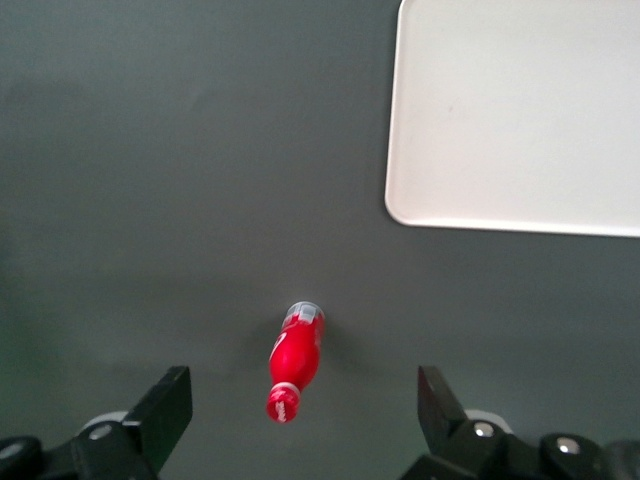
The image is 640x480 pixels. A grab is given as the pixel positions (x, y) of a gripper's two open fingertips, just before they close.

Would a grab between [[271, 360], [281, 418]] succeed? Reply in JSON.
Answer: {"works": true}

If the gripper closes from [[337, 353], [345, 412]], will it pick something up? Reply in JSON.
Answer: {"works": false, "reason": "misses"}

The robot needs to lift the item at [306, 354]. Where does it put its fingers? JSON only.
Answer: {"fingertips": [[265, 378], [309, 387]]}

